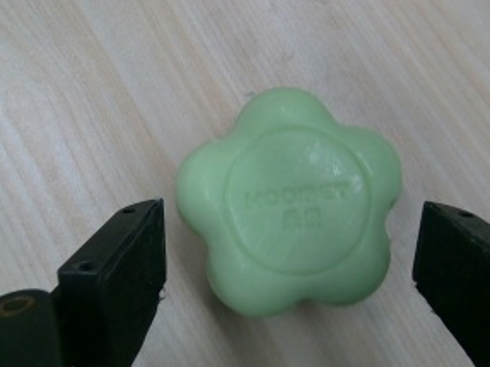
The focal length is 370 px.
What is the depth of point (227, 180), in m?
0.096
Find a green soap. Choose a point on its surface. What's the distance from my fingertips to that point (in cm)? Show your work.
Where the fingertips would meet: pixel (282, 222), depth: about 11.2 cm
Green soap: pixel (287, 186), depth: about 9.6 cm
Forward = object depth - fingertip depth = 9.6 - 11.2 = -1.6 cm
Right of the fingertips: about 0.0 cm
Down from the fingertips: about -1.0 cm
Total distance = sqrt(forward^2 + right^2 + down^2) = sqrt((-1.6)^2 + 0.0^2 + (-1.0)^2) = 1.9 cm
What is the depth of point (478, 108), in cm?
13.9
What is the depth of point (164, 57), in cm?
13.2
